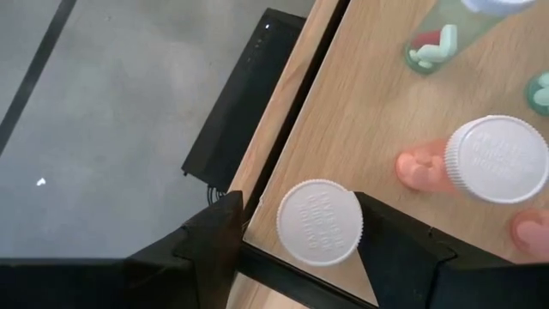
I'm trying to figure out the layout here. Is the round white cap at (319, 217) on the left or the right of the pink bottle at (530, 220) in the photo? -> left
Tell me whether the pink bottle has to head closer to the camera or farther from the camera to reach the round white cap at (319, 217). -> closer
